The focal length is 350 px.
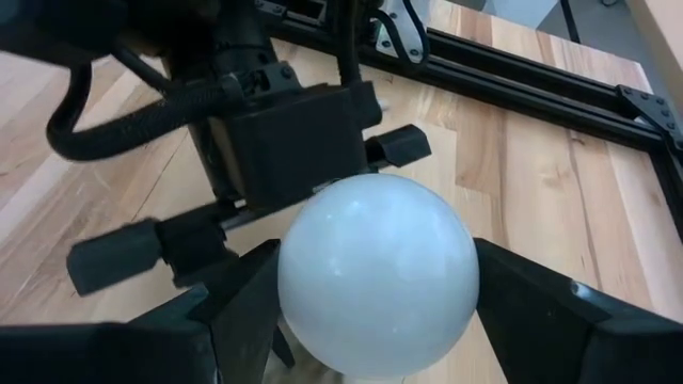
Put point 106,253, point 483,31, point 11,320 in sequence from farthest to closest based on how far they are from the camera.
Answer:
point 483,31 > point 11,320 > point 106,253

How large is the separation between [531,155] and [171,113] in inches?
12.94

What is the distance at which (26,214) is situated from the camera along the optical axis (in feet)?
0.724

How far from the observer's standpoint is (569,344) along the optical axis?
6.3cm

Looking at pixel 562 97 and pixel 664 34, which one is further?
pixel 664 34

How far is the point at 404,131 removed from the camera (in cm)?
20.8

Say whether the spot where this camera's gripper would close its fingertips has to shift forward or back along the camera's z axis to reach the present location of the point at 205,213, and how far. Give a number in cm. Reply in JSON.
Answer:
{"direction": "forward", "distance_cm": 4.7}

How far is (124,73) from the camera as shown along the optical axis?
0.964ft

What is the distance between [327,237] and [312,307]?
0.018m

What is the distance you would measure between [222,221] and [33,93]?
23.4cm

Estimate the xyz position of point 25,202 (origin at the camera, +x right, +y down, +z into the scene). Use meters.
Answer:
(-0.208, 0.006, 0.225)

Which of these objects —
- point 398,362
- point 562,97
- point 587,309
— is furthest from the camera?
point 562,97

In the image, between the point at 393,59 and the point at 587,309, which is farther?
the point at 393,59

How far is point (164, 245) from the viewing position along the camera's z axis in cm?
14.3

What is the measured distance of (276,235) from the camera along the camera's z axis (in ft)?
0.810

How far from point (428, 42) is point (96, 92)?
0.304 m

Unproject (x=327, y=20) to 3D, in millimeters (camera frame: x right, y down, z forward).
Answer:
(-15, -178, 356)

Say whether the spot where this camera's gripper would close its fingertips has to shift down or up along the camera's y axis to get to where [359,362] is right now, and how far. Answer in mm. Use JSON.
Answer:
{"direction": "down", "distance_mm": 25}

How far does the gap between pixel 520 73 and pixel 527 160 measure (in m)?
0.112

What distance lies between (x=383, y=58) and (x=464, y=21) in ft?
0.520

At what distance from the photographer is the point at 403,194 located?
0.095 meters

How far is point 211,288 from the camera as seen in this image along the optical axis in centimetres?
7.1

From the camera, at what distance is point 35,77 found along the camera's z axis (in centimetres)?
27.4

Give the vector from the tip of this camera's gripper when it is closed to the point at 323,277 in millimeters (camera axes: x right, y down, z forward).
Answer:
(-15, 3, -24)

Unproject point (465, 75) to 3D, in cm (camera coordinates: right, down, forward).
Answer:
(12.8, -12.1, 35.4)

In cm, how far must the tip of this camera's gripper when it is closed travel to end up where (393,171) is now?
19.1

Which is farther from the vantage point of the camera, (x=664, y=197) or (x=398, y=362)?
(x=664, y=197)
